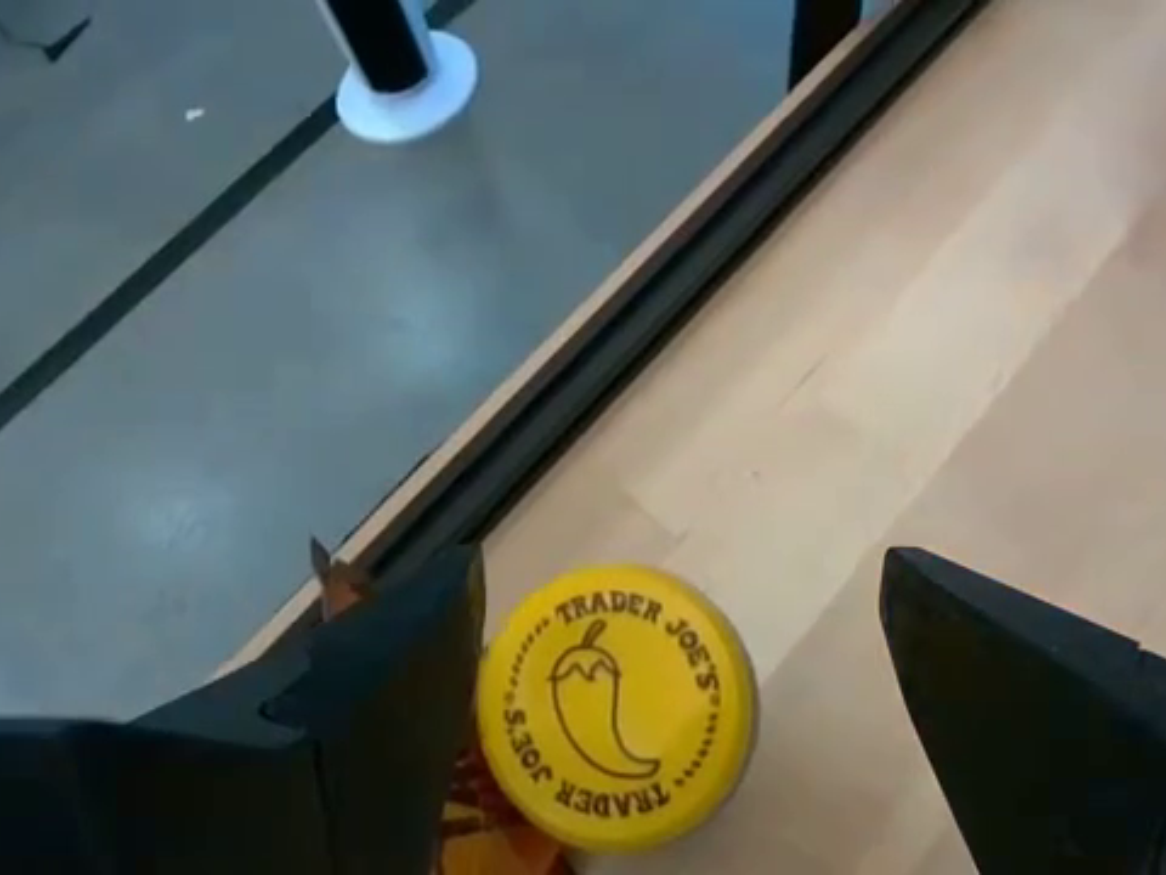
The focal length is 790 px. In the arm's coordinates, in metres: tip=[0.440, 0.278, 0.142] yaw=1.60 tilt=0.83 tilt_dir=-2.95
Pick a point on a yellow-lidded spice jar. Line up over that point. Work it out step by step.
Yellow-lidded spice jar: at (615, 713)
Going straight down, the gripper lands at: (678, 630)
Offset right in the image ≈ -0.011 m
Offset up in the image ≈ -0.013 m
Image right, in the arm's axes = (cos(yaw), sin(yaw)) = (cos(1.60), sin(1.60)) = (-0.029, 1.000)
Image up, in the arm's axes = (-sin(yaw), cos(yaw)) = (-1.000, -0.029)
Move = offset right × image right + offset up × image up = -0.011 × (-0.029, 1.000) + (-0.013) × (-1.000, -0.029) = (0.013, -0.011) m
Target = tip + move = (0.440, 0.278) + (0.013, -0.011) = (0.453, 0.267) m
Distance to move = √(0.013² + (-0.011)²) = 0.017 m
Lined up to begin with (within 0.02 m)? 0.017 < 0.02, so yes
